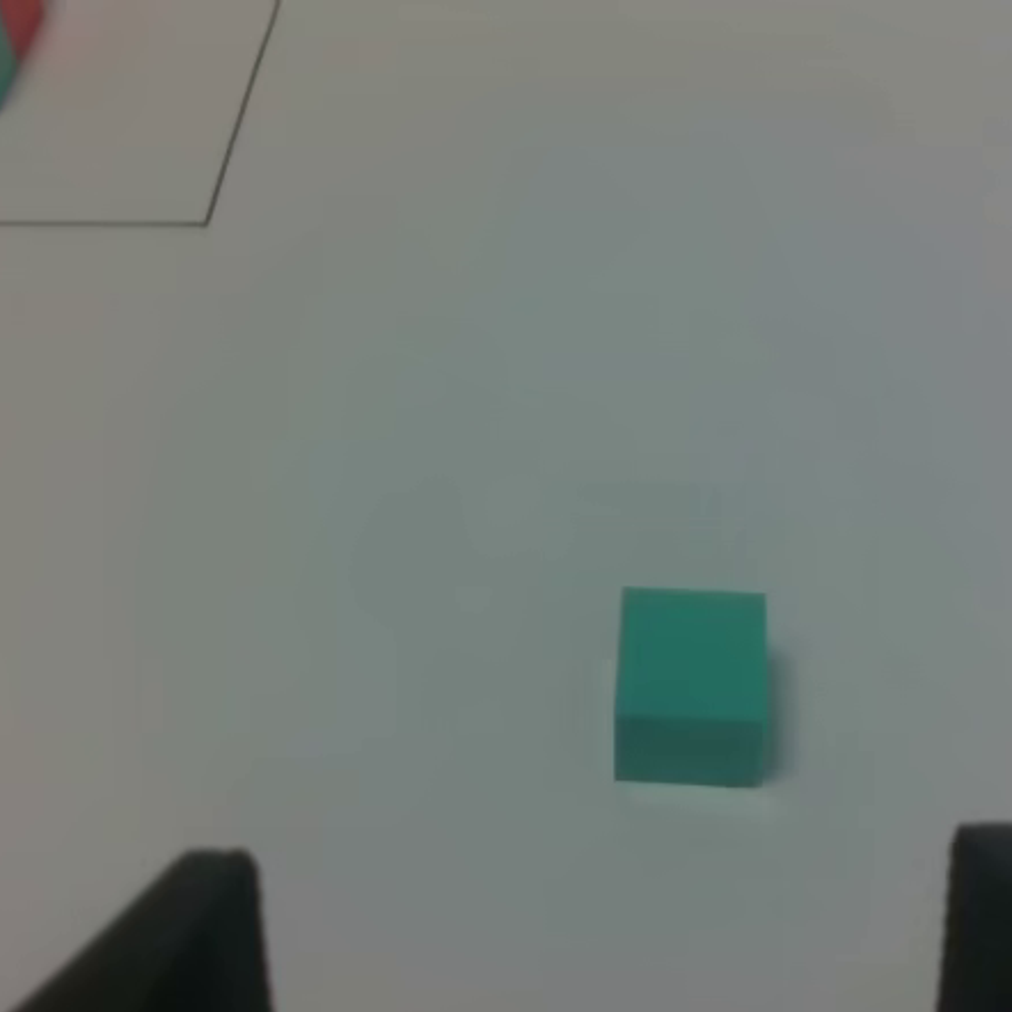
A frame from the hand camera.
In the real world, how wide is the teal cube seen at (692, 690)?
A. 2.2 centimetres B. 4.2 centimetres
B
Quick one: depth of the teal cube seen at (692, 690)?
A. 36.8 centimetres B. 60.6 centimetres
A
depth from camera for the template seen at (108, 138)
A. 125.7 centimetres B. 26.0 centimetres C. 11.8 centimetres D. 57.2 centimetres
D
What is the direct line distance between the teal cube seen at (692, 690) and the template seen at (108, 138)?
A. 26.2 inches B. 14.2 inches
B
